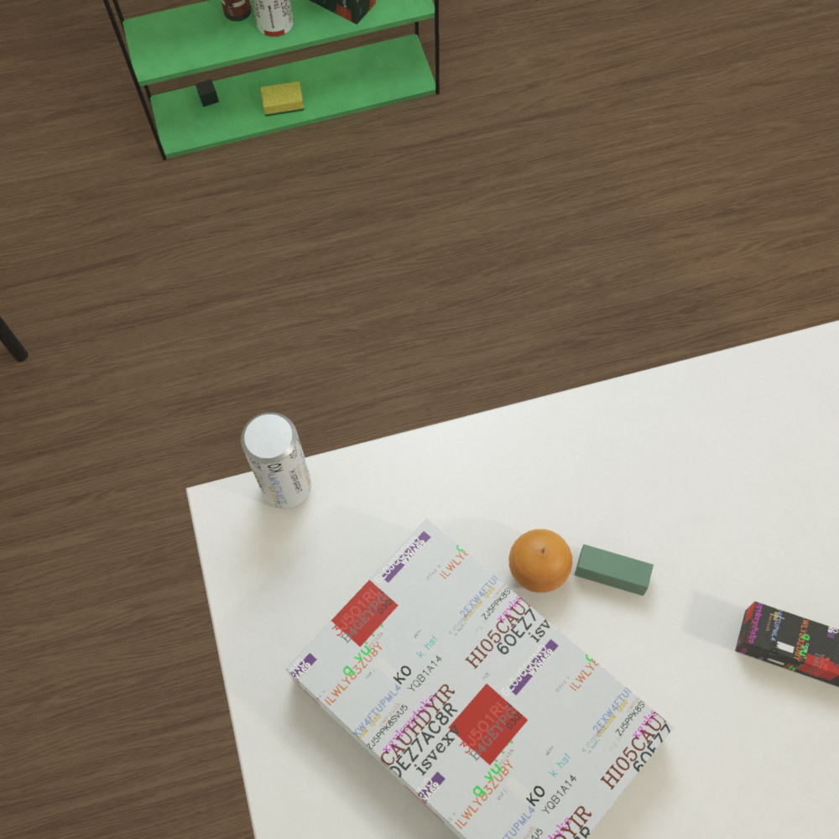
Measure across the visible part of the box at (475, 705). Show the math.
Real size ~ 29.9 cm
Edge pixels: (350, 599), (604, 814)
Size in pixels = sqrt((604 - 350)**2 + (814 - 599)**2) = 333 px
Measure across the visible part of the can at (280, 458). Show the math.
Real size ~ 5.2 cm
Edge pixels: (252, 471), (301, 449)
Size in pixels = sqrt((301 - 252)**2 + (471 - 449)**2) = 54 px
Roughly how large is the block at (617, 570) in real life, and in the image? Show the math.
Real size ~ 7.1 cm
Edge pixels: (578, 559), (649, 580)
Size in pixels = sqrt((649 - 578)**2 + (580 - 559)**2) = 74 px
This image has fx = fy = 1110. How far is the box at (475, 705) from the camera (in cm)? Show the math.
Distance = focal length * real size / size in pixels = 1110 * 29.9 / 333 = 99.7 cm
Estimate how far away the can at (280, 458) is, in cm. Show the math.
Distance = focal length * real size / size in pixels = 1110 * 5.2 / 54 = 106.9 cm
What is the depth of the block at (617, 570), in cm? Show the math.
Distance = focal length * real size / size in pixels = 1110 * 7.1 / 74 = 106.5 cm
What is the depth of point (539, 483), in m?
1.164
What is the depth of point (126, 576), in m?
2.030
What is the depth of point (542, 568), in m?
1.069
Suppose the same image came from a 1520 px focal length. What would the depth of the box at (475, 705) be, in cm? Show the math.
Distance = focal length * real size / size in pixels = 1520 * 29.9 / 333 = 136.5 cm
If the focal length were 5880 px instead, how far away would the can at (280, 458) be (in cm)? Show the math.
Distance = focal length * real size / size in pixels = 5880 * 5.2 / 54 = 566.2 cm
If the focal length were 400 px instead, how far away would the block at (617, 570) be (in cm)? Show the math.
Distance = focal length * real size / size in pixels = 400 * 7.1 / 74 = 38.4 cm
